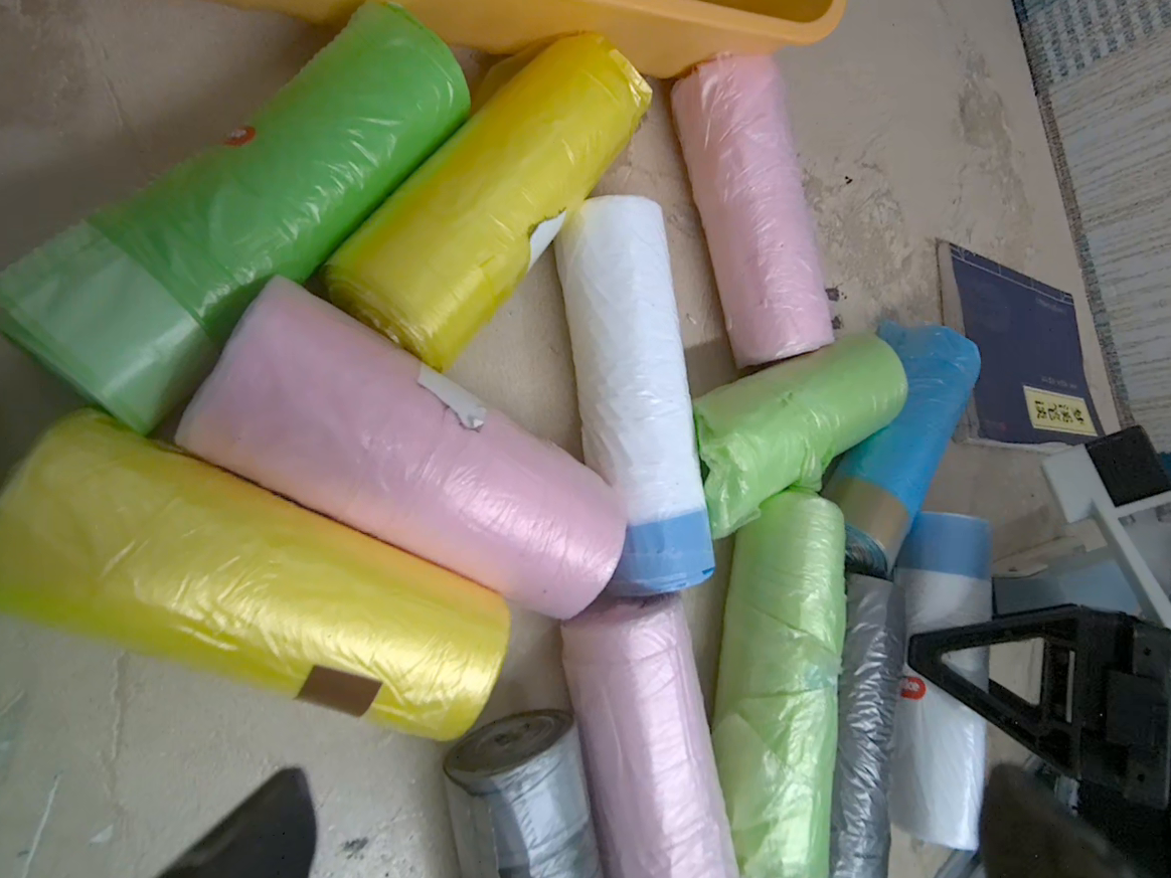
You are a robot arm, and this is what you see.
After a horizontal flip of the picture, which one should I tell a viewer is the leftmost, the pink roll near (317,409) or the yellow roll near (130,547)? Answer: The pink roll.
In a Cartesian frame with y pointing up over the image, would subtracting the y of the yellow roll near (130,547) from the y of the pink roll near (317,409) give a negative or positive number? Answer: Positive.
If the yellow roll near (130,547) is towed to the right on screen, is it being pulled toward the pink roll near (317,409)? Answer: Yes.
